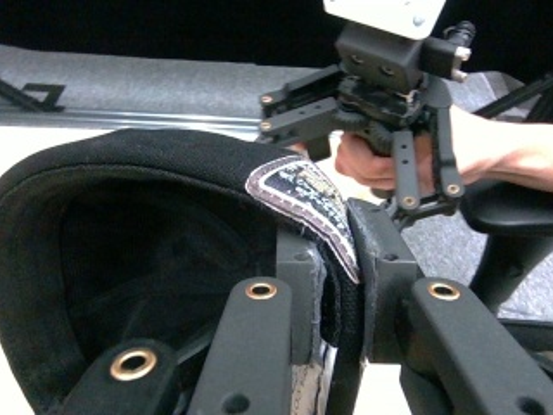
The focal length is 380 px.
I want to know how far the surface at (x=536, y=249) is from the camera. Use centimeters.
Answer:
~39.6 cm
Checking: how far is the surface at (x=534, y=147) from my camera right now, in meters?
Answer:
~0.281 m
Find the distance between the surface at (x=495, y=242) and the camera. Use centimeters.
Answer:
~42.1 cm
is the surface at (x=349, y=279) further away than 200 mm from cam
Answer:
no
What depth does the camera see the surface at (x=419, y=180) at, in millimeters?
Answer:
~206 mm
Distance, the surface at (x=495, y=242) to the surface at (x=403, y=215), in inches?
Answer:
~11.9 in
